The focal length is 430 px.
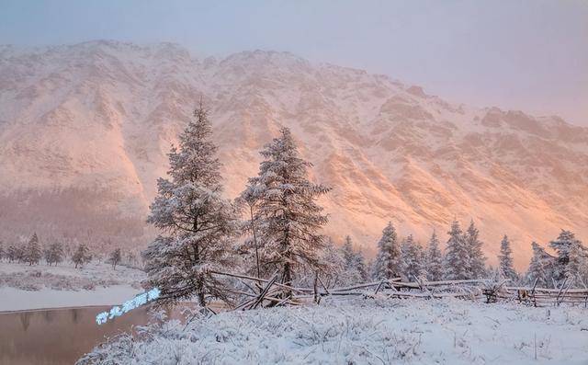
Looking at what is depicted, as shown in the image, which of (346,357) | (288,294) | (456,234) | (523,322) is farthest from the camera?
(456,234)

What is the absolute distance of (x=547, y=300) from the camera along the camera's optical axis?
1614cm

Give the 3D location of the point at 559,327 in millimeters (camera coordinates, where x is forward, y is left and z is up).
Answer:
(9875, -6076, -3316)

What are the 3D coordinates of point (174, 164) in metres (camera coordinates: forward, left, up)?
(20.30, 5.63, 0.86)

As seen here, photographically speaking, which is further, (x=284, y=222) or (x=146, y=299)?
(x=284, y=222)

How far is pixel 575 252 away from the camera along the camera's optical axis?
3956cm

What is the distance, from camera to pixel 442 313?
11.2 metres

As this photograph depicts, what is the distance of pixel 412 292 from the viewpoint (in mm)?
15102

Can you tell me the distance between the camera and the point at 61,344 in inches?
1503

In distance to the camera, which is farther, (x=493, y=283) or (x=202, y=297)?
(x=202, y=297)

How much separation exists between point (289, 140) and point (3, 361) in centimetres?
2763

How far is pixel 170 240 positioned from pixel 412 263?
39884 millimetres

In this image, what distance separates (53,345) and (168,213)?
1063 inches

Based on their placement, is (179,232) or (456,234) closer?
(179,232)

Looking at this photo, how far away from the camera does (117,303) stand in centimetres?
7375

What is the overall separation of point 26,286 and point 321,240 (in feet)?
215

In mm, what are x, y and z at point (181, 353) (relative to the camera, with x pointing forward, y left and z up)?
(6973, 1815, -2756)

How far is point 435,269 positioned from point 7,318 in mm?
52533

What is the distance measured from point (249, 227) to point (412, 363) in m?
15.1

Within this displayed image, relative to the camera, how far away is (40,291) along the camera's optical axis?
226ft

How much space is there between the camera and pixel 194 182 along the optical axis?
762 inches

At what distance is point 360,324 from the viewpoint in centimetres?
855

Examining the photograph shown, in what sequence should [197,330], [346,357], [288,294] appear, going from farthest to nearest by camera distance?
[288,294]
[197,330]
[346,357]
